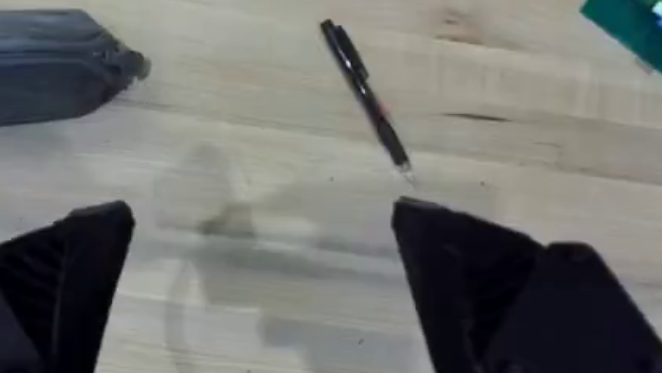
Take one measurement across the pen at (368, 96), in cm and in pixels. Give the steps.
Actual span ≈ 13.4 cm
Endpoints: (327, 21), (409, 171)
Apparent span = sqrt((409 - 327)^2 + (171 - 21)^2) = 171 px
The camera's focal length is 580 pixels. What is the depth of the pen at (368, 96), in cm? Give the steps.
Depth = focal length * actual span / apparent span = 580 * 13.4 / 171 = 45.5 cm
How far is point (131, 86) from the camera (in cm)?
45.3
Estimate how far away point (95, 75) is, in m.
0.403
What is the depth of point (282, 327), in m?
0.448
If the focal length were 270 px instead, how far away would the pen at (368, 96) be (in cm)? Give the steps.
Depth = focal length * actual span / apparent span = 270 * 13.4 / 171 = 21.2 cm
